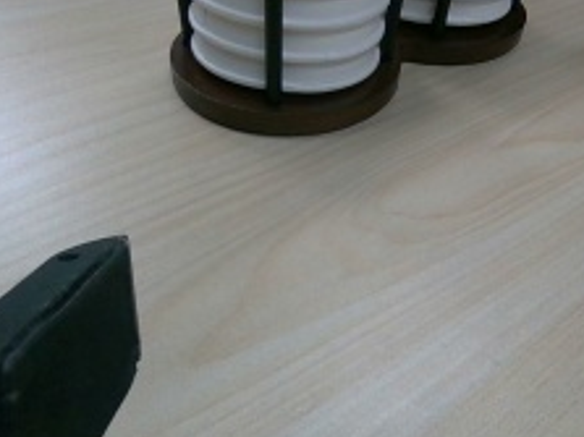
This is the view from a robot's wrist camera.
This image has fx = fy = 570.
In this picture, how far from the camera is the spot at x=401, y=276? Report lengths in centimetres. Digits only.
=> 18.4
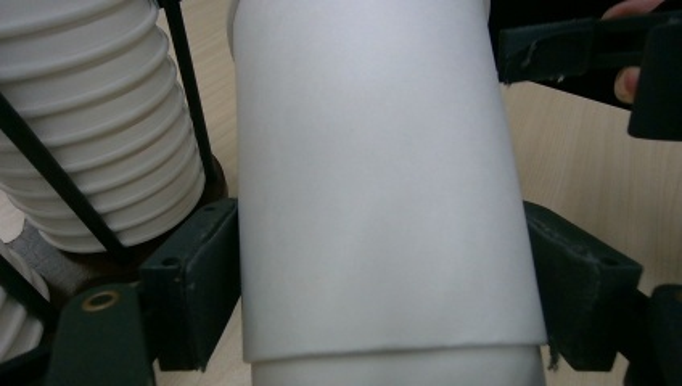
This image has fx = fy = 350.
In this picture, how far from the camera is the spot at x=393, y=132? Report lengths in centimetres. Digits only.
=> 6.5
